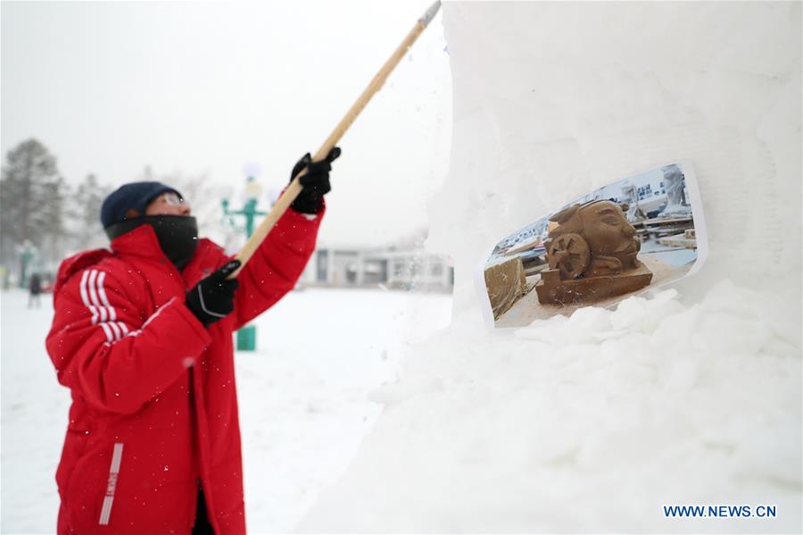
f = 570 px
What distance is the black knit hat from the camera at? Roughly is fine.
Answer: 1.6 m
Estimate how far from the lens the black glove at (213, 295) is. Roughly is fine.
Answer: 1.4 m
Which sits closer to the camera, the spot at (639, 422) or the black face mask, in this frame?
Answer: The spot at (639, 422)
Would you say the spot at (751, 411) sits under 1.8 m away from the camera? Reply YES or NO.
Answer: YES
